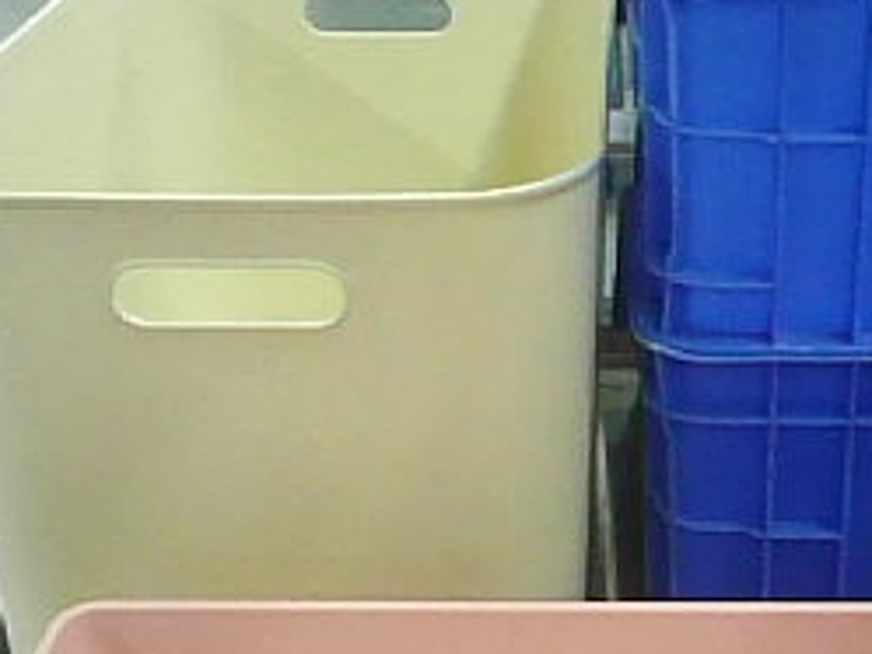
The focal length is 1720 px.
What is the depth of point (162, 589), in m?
0.637
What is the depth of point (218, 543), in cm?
62.8
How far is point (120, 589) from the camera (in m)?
0.638
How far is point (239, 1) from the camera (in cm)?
89.4
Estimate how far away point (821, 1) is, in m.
0.563
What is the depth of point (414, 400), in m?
0.602
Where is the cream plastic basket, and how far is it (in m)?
(236, 281), 0.947 m
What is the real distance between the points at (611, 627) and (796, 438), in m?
0.106
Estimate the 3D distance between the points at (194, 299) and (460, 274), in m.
0.400
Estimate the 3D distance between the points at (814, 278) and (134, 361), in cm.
23.8
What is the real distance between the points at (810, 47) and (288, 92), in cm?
42.1
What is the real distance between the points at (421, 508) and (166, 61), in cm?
38.2
